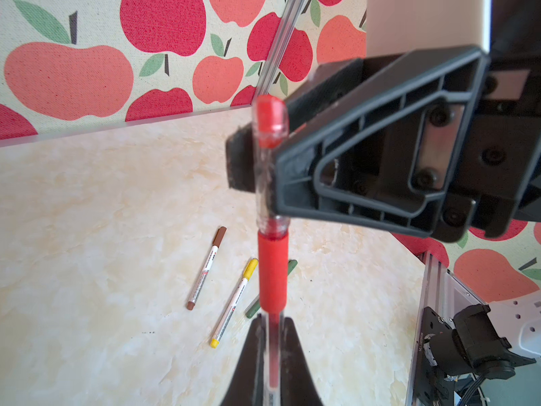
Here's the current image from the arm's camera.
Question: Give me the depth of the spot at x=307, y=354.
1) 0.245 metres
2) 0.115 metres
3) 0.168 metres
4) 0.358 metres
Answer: 4

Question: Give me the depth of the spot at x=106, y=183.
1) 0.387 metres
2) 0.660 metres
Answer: 1

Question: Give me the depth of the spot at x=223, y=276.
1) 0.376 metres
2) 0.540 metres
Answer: 1

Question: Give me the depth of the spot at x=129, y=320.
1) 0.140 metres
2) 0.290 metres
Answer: 2

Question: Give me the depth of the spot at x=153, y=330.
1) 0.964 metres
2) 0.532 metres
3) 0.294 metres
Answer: 3

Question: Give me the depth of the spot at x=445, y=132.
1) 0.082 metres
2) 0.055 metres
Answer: 1

